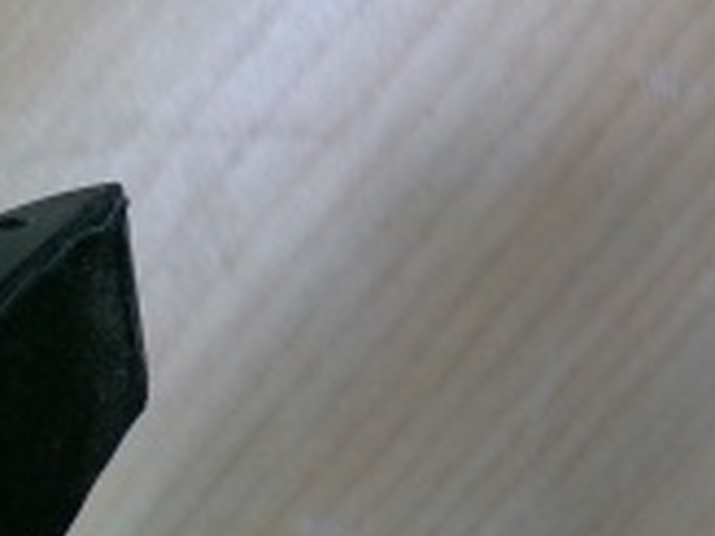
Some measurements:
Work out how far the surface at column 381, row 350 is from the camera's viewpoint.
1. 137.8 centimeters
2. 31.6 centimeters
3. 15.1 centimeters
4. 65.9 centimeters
3.
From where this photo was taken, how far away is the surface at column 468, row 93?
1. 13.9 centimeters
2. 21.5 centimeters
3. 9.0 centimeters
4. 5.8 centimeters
1.
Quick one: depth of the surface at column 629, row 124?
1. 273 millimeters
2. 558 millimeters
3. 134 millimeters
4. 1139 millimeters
3.
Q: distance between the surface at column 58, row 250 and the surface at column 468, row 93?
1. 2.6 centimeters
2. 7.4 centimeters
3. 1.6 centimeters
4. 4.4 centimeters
2.
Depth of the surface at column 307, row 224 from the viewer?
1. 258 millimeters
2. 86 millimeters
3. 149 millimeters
3.
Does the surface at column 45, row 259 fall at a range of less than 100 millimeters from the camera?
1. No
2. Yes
2.
